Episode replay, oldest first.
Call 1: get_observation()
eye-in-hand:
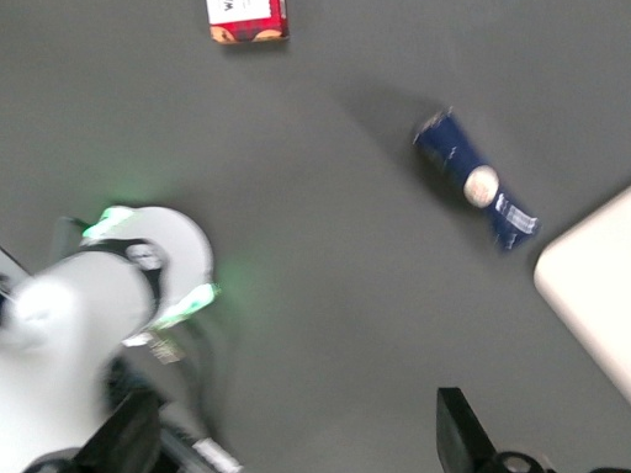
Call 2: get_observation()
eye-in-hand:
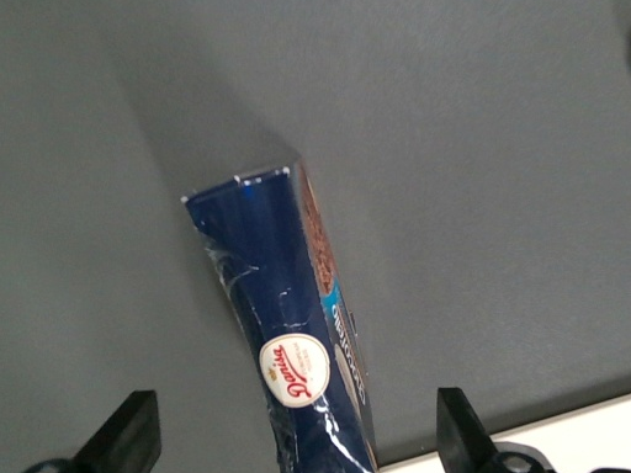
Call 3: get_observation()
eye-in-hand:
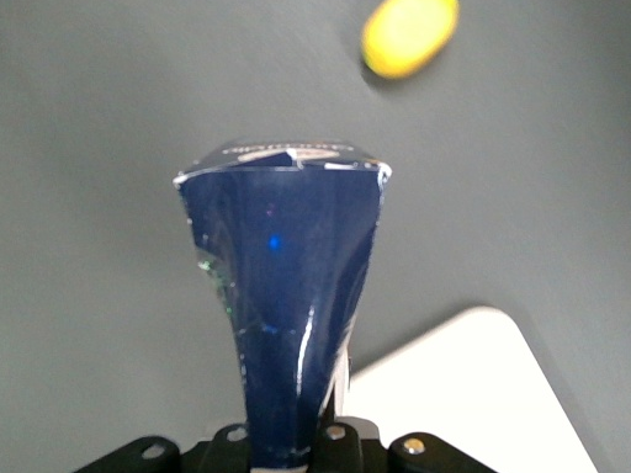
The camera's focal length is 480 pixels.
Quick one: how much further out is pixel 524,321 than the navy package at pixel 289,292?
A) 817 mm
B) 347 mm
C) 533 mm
B
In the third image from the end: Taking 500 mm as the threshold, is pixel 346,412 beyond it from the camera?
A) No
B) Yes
B
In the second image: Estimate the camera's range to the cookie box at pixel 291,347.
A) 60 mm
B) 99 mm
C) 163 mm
C
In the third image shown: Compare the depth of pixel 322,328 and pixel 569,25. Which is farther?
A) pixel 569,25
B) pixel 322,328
A
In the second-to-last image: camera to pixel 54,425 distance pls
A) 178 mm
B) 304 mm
B
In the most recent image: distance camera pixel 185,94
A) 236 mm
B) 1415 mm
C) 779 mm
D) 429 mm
D
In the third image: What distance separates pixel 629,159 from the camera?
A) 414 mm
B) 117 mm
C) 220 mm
A
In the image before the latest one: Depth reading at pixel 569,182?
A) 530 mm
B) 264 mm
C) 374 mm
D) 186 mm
B
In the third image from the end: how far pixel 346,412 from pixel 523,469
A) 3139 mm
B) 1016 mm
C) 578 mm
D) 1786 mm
C
